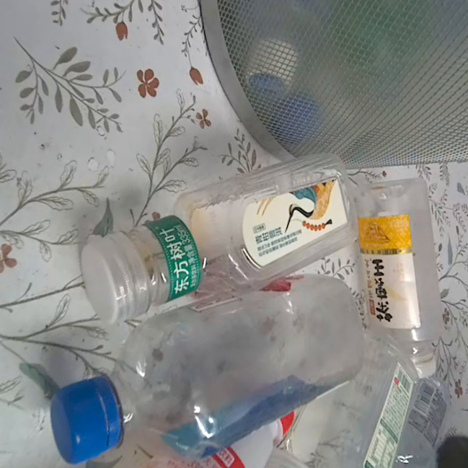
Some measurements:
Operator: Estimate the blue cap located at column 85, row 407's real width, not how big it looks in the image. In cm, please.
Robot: Approx. 2.9 centimetres.
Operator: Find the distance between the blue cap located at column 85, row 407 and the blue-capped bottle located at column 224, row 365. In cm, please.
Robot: Approx. 6.5 centimetres.
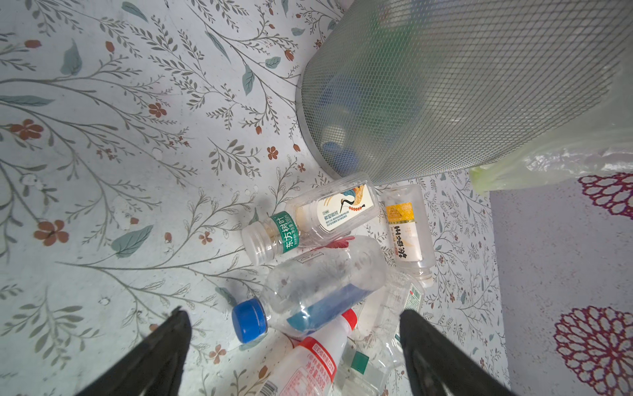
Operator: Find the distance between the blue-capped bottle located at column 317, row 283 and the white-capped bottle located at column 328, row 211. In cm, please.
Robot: Approx. 7.0 centimetres.
